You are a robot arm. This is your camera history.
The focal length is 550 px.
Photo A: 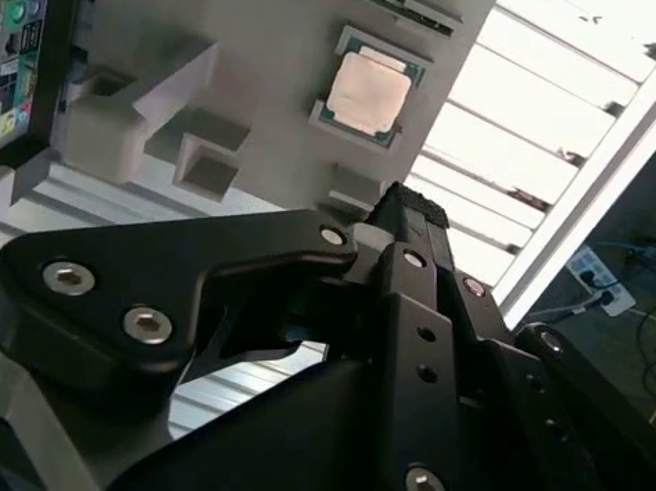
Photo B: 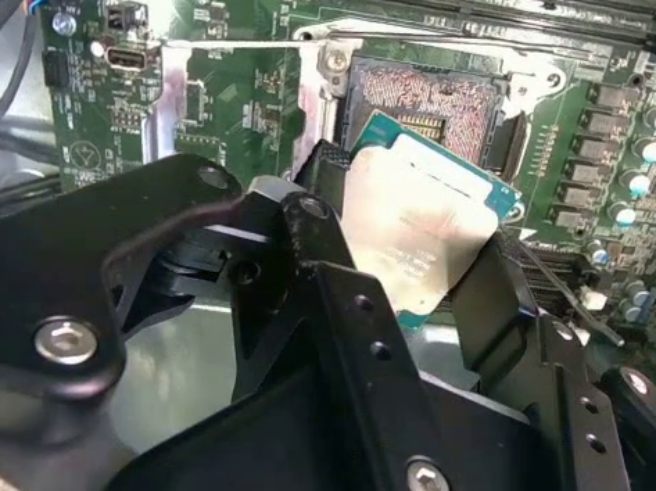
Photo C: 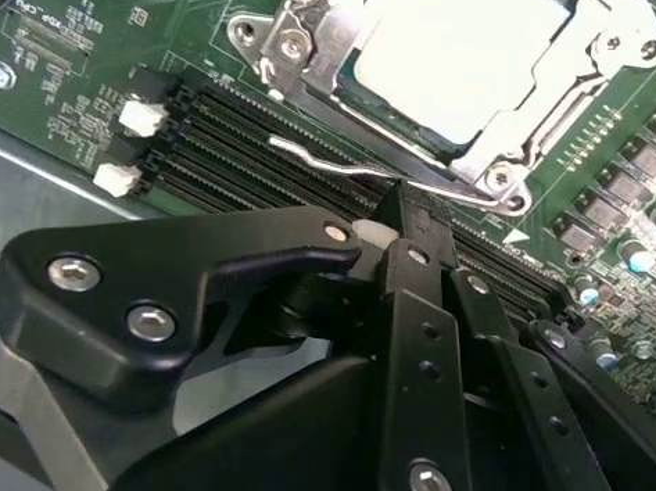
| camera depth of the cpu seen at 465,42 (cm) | 14 |
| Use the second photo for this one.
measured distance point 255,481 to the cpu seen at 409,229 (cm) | 9 |
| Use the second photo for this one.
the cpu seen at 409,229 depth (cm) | 15 |
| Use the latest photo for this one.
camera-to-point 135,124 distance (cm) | 15 |
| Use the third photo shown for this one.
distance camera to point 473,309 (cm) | 12 |
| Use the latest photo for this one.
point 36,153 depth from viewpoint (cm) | 17 |
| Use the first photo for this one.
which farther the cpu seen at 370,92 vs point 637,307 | point 637,307 |
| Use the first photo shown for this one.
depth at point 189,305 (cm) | 8 |
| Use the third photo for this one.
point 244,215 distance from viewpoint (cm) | 11 |
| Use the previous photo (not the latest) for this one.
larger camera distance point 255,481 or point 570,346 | point 570,346 |
